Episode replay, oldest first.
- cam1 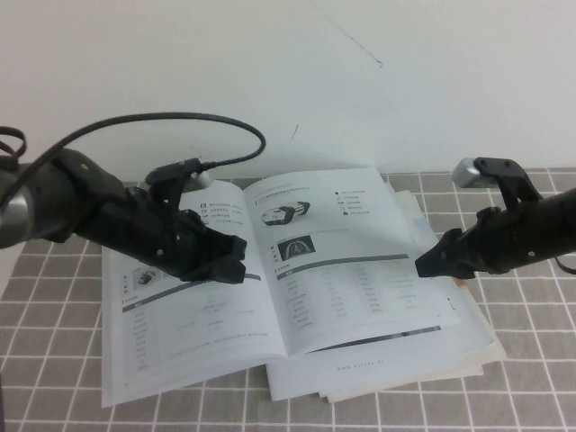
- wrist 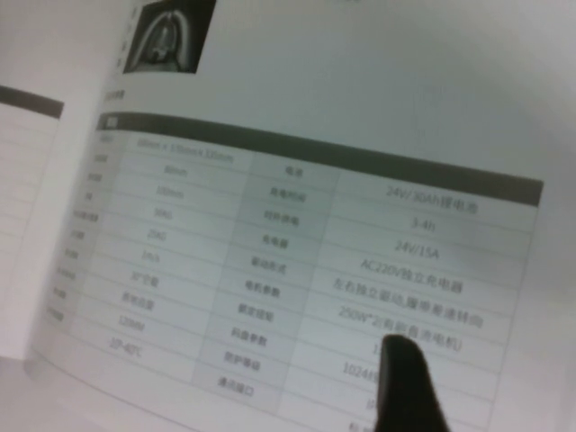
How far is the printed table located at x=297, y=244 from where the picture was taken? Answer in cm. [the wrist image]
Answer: 18.5 centimeters
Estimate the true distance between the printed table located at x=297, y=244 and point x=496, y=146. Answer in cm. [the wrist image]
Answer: 7.0 centimeters
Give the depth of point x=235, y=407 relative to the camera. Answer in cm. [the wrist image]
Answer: 18.6 centimeters
